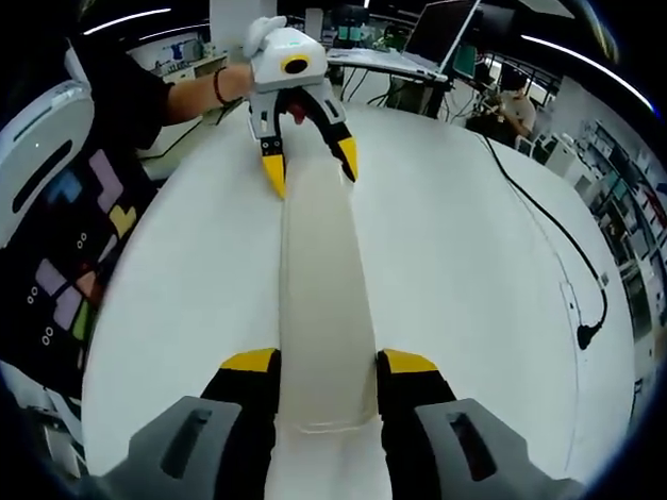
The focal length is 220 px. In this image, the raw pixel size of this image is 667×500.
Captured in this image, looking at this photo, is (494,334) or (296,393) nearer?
(296,393)

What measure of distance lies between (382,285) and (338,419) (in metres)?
0.111

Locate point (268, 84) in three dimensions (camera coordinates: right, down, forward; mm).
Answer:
(-66, -171, 178)

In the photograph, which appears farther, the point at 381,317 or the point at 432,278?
the point at 432,278

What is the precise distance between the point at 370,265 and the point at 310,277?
0.205 ft

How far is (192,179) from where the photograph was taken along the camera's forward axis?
0.245 metres

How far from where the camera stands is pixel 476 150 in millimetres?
370

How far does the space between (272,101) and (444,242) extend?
0.772ft

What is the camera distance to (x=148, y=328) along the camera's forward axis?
0.443 feet

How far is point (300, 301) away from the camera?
0.138 metres

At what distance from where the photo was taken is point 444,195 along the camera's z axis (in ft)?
0.850

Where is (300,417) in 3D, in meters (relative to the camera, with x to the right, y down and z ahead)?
(-0.017, 0.090, 0.095)

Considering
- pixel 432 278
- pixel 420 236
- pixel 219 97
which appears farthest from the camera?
pixel 219 97

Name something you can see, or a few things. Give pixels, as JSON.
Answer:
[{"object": "plug", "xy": [584, 336]}]

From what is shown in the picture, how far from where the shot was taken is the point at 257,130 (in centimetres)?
20.1

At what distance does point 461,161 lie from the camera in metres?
0.326

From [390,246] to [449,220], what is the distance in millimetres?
90

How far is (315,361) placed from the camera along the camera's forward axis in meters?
0.114
